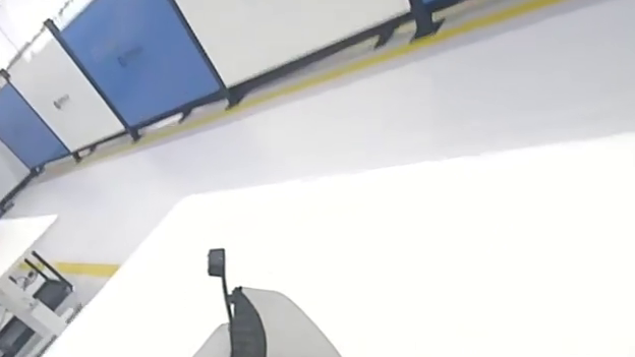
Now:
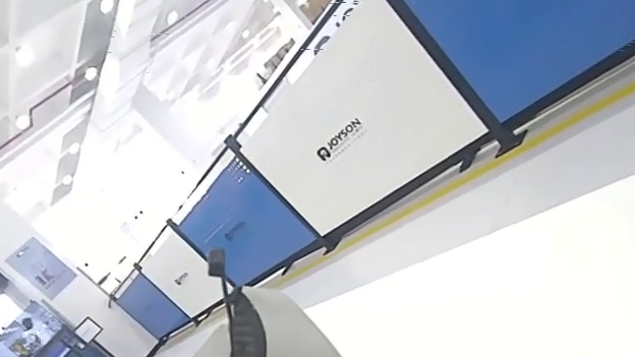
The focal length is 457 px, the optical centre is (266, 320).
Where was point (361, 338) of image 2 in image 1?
[241, 246]
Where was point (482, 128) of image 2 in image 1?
[406, 3]
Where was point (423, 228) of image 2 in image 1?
[331, 104]
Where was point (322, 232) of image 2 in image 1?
[227, 82]
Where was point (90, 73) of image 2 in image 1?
out of view
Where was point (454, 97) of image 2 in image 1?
out of view
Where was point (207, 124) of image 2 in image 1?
out of view
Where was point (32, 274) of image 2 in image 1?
out of view
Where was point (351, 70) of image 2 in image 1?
out of view
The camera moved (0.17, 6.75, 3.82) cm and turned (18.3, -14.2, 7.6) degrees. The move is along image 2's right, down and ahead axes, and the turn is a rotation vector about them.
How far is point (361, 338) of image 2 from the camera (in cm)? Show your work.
Match in image 1: (241, 246)
Lens distortion: small
Without the rotation = (241, 246) rotated by (-18.3, 14.2, -7.6) degrees = (356, 390)
Disparity in y = 390 − 338 = 52 px
Pixels from centre = 390 − 320 = 70 px
Depth = (focal length × move down − pixels from centre × move ahead) ÷ disparity = (457 × 6.75 − 70 × 3.82) ÷ 52 = (3084.75 − 267.4) ÷ 52 = 2817.35 ÷ 52 = 54.2 cm
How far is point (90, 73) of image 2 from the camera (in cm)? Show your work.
Match in image 1: out of view, so can't triangulate
Depth ≈ 534.4 cm
